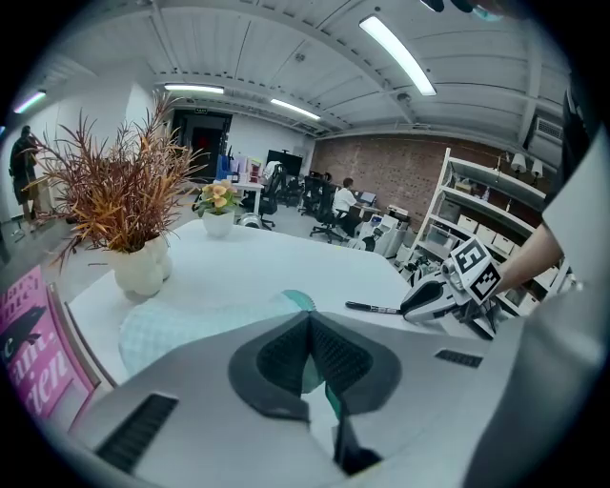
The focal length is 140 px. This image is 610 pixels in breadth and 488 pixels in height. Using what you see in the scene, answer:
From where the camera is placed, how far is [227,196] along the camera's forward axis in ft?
1.144

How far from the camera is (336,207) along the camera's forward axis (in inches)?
90.01

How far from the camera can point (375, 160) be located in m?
2.905

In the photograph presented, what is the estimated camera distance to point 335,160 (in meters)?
3.907

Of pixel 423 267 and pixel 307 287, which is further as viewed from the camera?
pixel 423 267

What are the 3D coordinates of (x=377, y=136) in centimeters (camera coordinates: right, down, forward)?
(171.9, -254.6, 275.7)

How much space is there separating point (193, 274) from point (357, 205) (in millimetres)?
2900

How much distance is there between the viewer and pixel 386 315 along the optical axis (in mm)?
243

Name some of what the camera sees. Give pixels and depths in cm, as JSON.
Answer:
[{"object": "small flower pot", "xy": [217, 222], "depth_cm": 34.6}]

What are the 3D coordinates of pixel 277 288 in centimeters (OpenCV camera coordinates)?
(-5.2, 8.4, 25.8)

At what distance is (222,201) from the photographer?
1.082 ft

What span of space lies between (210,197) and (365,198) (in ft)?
10.350

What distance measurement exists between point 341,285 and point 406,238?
241.3cm

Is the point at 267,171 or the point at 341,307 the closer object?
the point at 341,307

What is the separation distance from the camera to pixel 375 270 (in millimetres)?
404

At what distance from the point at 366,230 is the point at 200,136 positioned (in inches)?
208.93

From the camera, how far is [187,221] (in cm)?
200.5

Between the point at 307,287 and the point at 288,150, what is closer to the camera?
the point at 307,287
